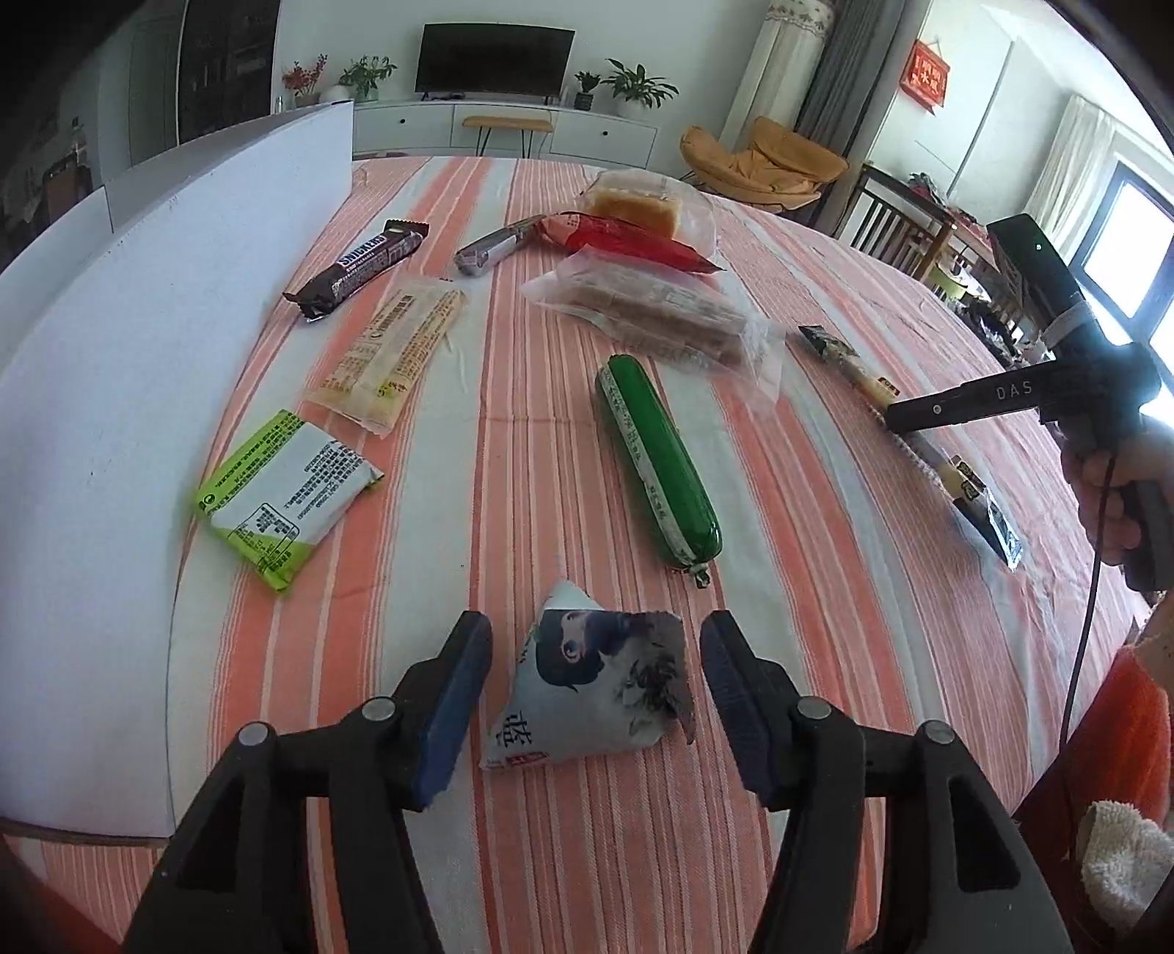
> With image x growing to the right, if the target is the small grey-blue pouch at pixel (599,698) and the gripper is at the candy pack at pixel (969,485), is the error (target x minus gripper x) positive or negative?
Negative.
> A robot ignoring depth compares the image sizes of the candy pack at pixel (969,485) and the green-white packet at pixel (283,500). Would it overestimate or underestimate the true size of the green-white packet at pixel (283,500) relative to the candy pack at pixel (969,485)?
Overestimate.
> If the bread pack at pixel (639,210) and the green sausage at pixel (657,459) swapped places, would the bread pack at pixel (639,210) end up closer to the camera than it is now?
Yes.
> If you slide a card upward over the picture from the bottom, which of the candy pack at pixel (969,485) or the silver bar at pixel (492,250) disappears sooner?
The candy pack.
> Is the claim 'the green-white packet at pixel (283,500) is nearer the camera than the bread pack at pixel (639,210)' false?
No.
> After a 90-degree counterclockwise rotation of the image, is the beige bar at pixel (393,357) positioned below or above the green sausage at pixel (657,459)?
Below.
